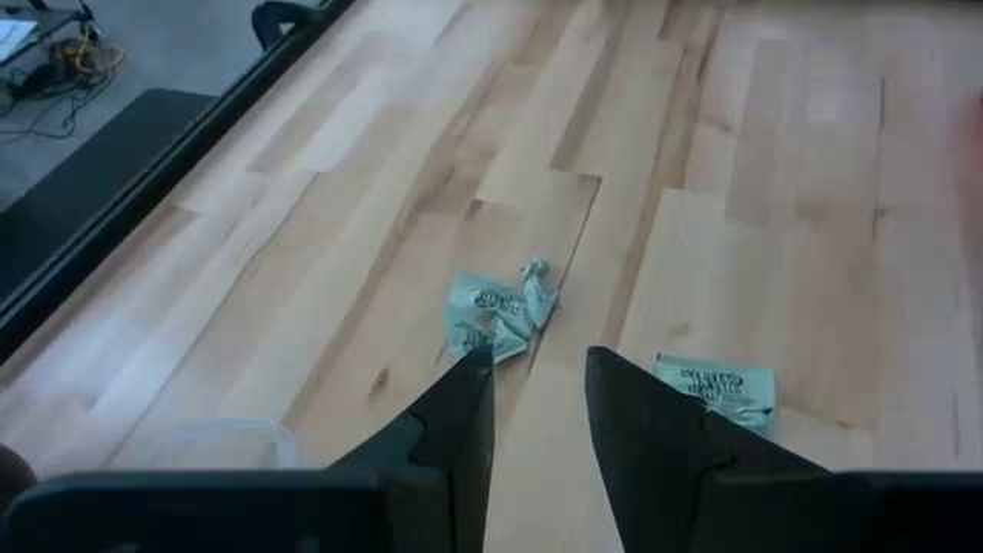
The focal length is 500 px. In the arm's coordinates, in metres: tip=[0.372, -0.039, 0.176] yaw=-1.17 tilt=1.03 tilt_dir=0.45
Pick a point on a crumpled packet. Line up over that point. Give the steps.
Crumpled packet: at (495, 309)
Where the gripper would land: (543, 535)
Gap right in the image ~ -0.023 m
Gap up in the image ~ 0.124 m
Image right, in the arm's axes = (cos(yaw), sin(yaw)) = (cos(-1.17), sin(-1.17)) = (0.390, -0.921)
Image up, in the arm's axes = (-sin(yaw), cos(yaw)) = (0.921, 0.390)
Move = gap right * image right + gap up * image up = -0.023 * (0.390, -0.921) + 0.124 * (0.921, 0.390) = (0.105, 0.070) m
New position = tip + move = (0.372, -0.039) + (0.105, 0.070) = (0.477, 0.031) m
Length of the move = sqrt(0.105**2 + 0.070**2) = 0.126 m
Lined up already (within 0.02 m)? 0.126 >= 0.02, so no
